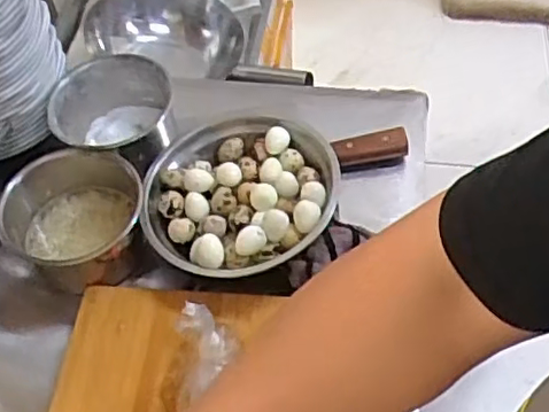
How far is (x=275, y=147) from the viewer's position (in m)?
0.704

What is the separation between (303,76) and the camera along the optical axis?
2.915ft

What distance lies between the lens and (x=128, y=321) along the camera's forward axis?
648 mm

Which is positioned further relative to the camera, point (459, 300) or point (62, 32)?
point (62, 32)

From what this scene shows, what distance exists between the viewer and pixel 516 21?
6.995ft

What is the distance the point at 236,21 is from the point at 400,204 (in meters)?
0.429

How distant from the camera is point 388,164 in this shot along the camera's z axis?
74.7cm

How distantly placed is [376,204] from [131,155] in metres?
0.256

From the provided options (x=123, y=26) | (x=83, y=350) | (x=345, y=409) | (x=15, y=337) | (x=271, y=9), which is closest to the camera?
(x=345, y=409)

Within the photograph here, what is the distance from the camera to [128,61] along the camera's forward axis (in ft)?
2.438

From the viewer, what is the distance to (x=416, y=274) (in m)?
0.344

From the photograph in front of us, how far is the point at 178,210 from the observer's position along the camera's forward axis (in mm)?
674

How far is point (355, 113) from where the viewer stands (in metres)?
0.804

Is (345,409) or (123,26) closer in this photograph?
(345,409)

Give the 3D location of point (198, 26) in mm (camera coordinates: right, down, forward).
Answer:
(-108, -253, 991)

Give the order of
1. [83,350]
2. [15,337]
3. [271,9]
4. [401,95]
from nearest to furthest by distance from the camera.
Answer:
[83,350]
[15,337]
[401,95]
[271,9]

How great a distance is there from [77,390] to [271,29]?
850mm

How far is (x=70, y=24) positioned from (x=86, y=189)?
1.557ft

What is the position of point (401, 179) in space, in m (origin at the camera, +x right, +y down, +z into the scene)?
(0.136, -0.028, 0.746)

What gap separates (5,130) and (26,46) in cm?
8.6

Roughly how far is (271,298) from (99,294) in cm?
16.3

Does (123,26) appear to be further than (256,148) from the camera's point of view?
Yes

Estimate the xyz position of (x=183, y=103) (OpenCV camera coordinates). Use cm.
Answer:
(-10.4, -11.6, 79.9)
